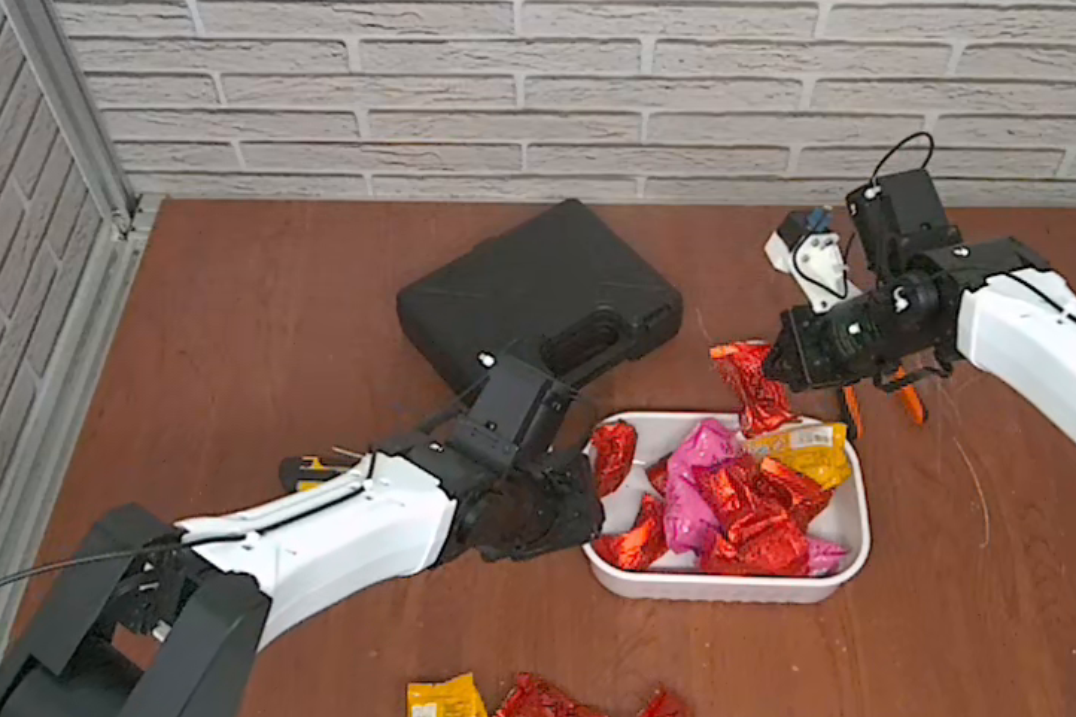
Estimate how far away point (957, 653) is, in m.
0.916
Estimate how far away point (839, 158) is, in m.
1.226
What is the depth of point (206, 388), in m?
1.075
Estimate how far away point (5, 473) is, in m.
1.052
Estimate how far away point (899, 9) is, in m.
1.074
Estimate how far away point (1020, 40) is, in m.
1.104
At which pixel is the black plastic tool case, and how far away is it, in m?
(531, 285), 1.104 m
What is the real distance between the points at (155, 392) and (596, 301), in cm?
44.9
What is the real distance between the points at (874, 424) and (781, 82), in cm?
37.1
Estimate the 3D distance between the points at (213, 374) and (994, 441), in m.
0.776
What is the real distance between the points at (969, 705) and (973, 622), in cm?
7.7
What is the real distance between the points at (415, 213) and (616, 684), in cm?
58.3
